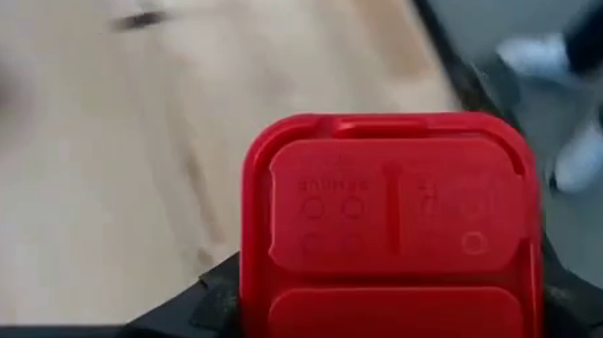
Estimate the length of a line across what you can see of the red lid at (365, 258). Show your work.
Physical size ≈ 4.8 cm
Edge pixels: (241, 258), (538, 258)
Size in the image = 538 − 241 = 297 px
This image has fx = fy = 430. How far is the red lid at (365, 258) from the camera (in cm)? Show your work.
Depth = focal length × physical size ÷ size in the image = 430 × 4.8 ÷ 297 = 6.9 cm
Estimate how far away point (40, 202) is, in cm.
33.2
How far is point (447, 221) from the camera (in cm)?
6.9
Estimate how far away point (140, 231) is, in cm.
33.5
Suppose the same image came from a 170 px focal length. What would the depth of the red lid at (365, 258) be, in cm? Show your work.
Depth = focal length × physical size ÷ size in the image = 170 × 4.8 ÷ 297 = 2.7 cm
